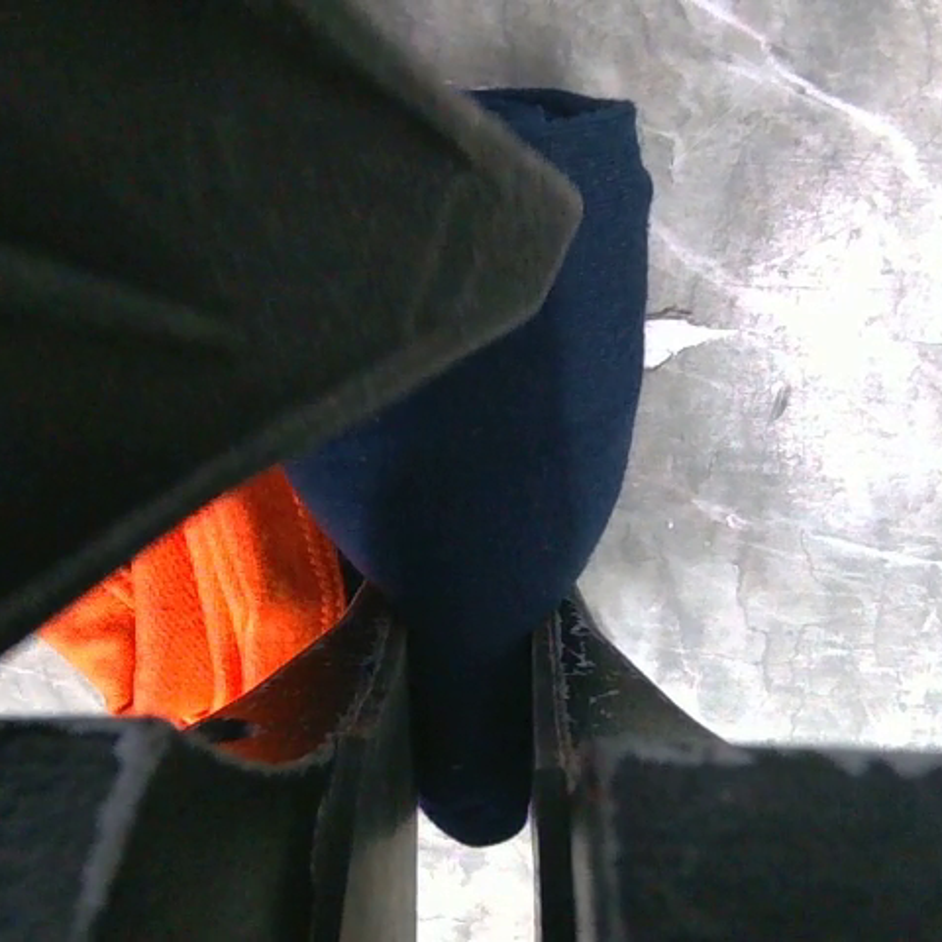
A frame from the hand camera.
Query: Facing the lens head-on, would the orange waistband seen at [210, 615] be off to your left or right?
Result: Right.
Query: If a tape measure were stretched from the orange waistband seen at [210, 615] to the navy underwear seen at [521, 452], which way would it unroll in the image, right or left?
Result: Right.
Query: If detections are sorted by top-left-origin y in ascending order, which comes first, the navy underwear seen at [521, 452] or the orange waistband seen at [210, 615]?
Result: The navy underwear.
